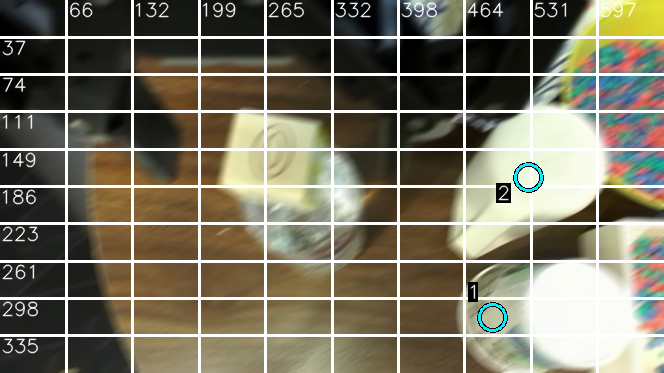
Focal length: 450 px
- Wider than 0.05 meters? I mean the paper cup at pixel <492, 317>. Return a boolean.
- True
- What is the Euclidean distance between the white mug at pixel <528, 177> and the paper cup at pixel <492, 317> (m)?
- 0.097 meters
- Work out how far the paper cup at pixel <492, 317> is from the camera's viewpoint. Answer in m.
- 0.306 meters
